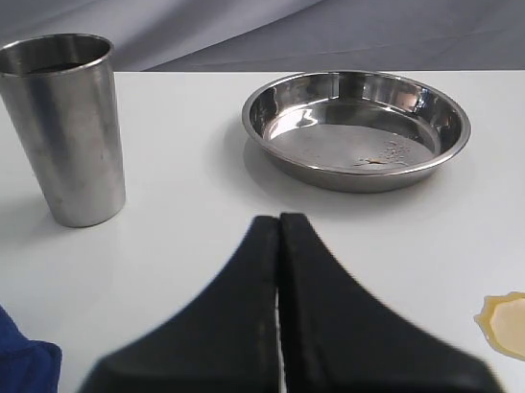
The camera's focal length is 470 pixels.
the steel cup span: 15.5 centimetres
more distant: the steel cup or the blue cloth: The steel cup
